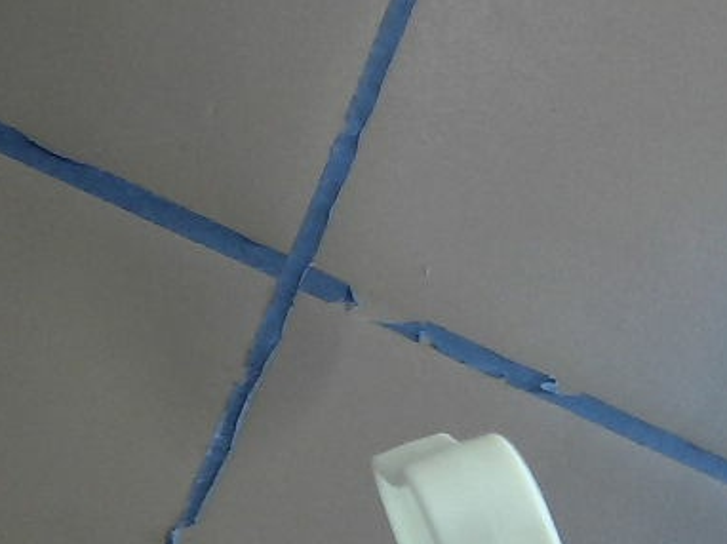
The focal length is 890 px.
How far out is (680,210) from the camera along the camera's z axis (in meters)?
0.41

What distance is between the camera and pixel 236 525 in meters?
0.33

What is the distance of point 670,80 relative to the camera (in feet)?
1.33

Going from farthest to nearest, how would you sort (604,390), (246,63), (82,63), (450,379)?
(604,390), (450,379), (246,63), (82,63)

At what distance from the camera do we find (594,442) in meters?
0.39

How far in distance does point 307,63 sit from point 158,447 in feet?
0.51

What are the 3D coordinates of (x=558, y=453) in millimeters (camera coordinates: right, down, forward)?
(83, 77, 378)

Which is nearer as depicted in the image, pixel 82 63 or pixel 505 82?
pixel 82 63

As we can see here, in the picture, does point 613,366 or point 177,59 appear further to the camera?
point 613,366

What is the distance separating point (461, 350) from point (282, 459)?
0.09m

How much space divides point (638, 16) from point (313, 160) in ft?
0.53

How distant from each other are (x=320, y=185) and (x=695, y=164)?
17.5cm

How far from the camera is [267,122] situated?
1.112ft

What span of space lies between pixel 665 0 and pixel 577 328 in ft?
0.49

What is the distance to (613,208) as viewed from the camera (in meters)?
0.39

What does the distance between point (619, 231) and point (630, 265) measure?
1.6 centimetres

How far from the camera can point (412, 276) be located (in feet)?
1.17

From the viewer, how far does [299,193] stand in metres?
0.34

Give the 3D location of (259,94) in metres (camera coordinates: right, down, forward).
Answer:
(-0.039, -0.067, 0.338)

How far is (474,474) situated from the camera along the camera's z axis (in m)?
0.15

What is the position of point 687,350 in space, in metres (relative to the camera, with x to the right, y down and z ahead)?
(0.144, 0.036, 0.404)

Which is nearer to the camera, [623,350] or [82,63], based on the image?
[82,63]

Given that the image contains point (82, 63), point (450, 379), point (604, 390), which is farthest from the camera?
point (604, 390)
